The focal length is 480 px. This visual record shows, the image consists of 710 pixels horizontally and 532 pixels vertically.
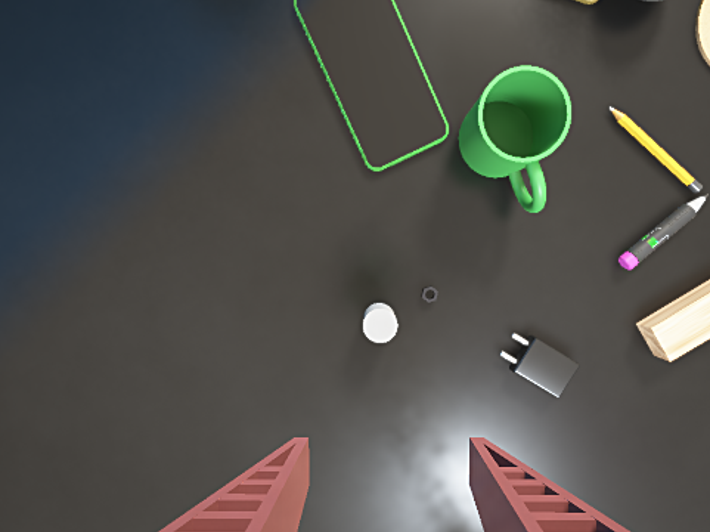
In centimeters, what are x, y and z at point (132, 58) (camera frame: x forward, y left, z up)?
(42.7, 18.8, 17.4)

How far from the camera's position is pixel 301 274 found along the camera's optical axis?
42.9 centimetres

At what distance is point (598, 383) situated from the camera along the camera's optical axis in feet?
1.391

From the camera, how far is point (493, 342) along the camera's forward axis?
1.396ft

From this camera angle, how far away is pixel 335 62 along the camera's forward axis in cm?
41.4

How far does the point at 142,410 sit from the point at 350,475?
0.199 meters

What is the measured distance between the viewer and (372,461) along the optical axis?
17.03 inches

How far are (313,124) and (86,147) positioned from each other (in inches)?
7.74

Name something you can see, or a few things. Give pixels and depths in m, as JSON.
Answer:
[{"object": "plug", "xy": [542, 365], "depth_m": 0.408}, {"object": "mug", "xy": [517, 129], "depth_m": 0.415}, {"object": "phone", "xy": [371, 65], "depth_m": 0.413}, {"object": "block", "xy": [701, 314], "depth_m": 0.396}, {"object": "nut", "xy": [433, 297], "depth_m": 0.420}, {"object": "cylinder", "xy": [380, 322], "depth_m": 0.388}]

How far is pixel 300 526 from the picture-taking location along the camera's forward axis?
0.437m

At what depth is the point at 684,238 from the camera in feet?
1.369

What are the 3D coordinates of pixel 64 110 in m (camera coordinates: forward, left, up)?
(0.430, 0.247, 0.132)

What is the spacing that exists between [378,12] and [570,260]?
26.6 centimetres

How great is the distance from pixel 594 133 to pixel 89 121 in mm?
434

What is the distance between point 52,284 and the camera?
43.6cm
